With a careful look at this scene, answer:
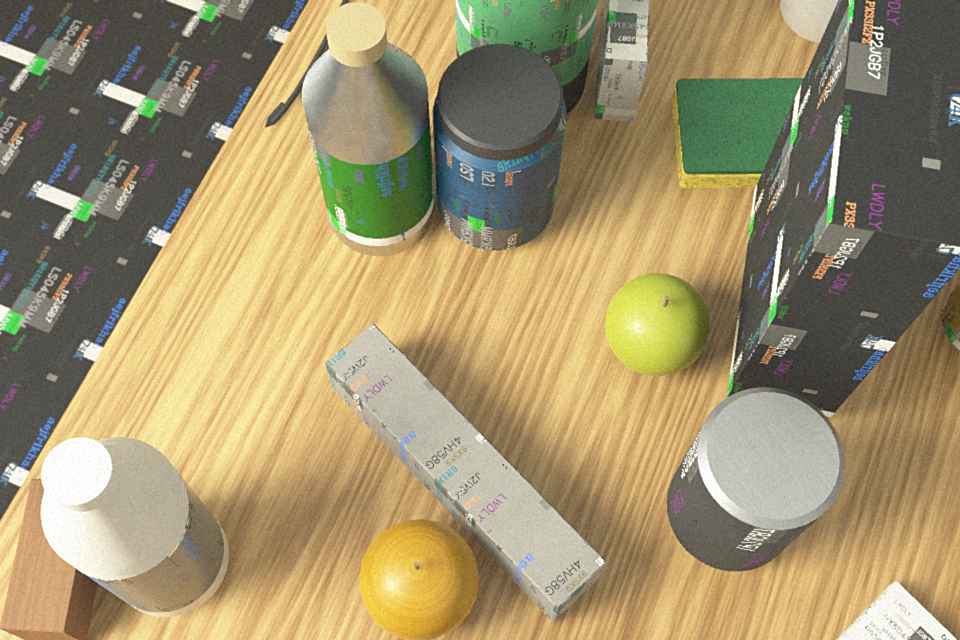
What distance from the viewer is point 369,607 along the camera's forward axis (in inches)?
24.90

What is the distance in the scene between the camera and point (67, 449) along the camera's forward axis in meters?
0.520

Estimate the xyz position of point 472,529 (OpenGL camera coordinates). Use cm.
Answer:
(-0.4, -11.8, -66.9)

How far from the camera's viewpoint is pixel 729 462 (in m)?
0.592

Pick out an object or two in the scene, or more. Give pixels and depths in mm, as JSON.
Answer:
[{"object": "bottle", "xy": [132, 524], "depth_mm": 544}]

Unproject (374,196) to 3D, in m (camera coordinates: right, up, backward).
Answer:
(-0.061, 0.071, -0.687)

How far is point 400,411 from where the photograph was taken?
26.42 inches

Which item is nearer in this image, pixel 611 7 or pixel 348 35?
pixel 348 35

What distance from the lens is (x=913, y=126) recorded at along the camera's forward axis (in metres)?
0.536

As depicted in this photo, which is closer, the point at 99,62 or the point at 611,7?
the point at 611,7

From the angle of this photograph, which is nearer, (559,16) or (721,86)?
(559,16)

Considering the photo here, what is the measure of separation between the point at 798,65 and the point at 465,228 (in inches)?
10.59

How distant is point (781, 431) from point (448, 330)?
0.226 m

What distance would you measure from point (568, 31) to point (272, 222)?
0.732 ft

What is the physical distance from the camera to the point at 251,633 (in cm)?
66.5

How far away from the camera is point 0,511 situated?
1521mm

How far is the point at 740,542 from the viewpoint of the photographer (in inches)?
24.23

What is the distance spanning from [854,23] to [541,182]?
0.203 m
